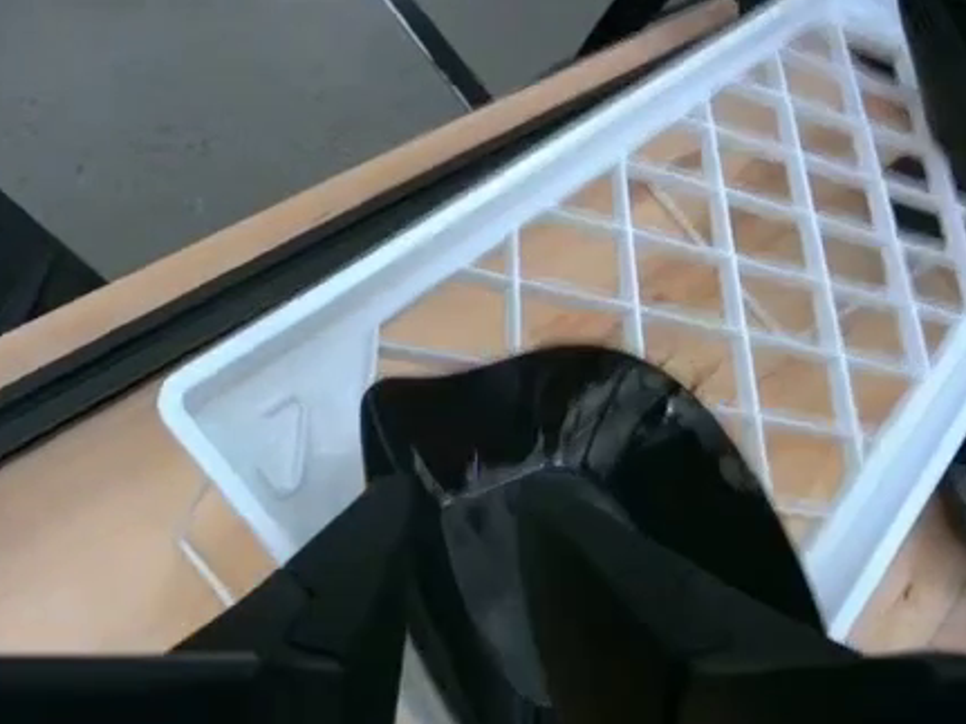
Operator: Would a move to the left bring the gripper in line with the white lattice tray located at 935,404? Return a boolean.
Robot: false
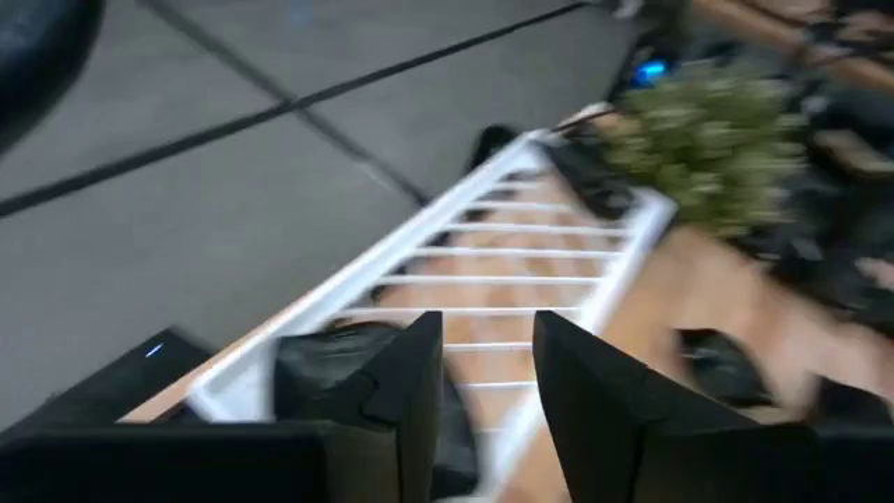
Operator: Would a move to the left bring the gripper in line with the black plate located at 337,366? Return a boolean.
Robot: true
